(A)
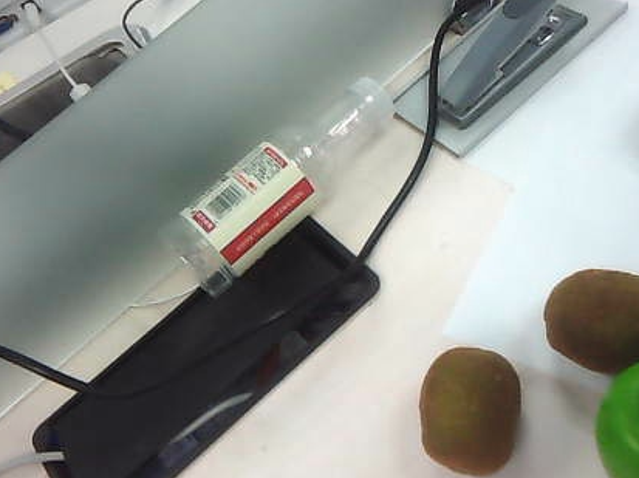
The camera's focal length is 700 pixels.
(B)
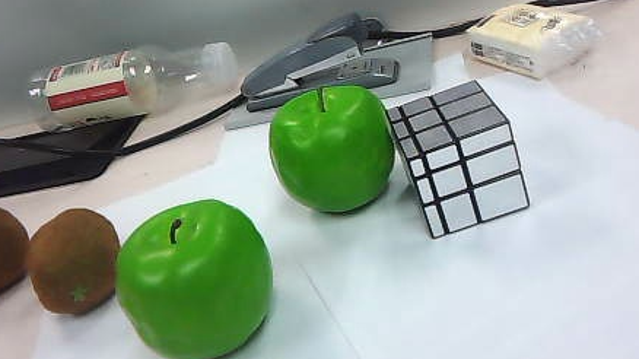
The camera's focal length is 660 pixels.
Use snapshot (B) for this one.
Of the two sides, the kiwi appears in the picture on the left.
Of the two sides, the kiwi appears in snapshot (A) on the right.
